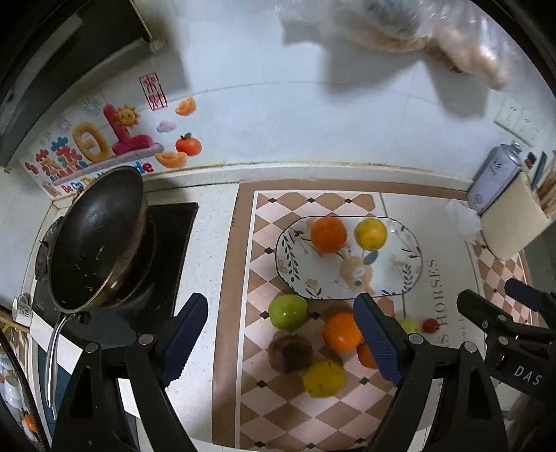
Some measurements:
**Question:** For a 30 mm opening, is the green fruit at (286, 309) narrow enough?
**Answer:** no

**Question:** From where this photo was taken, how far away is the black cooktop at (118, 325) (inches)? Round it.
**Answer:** Looks like 13 in.

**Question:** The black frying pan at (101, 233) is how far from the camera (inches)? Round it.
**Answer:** The black frying pan at (101, 233) sits about 14 in away.

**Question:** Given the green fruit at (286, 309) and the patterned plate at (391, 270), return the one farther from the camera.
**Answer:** The patterned plate.

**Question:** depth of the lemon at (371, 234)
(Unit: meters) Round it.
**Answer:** The lemon at (371, 234) sits about 0.34 m away.

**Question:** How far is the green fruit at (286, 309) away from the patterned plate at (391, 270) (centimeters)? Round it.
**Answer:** About 21 cm.

